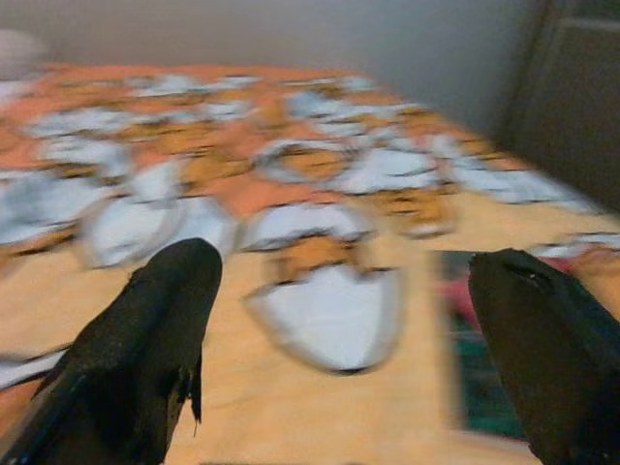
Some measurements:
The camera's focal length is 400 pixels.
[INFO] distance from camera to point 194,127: 716 mm
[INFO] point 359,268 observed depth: 378 mm
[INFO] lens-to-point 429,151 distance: 663 mm
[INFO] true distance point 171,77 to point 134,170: 592 mm
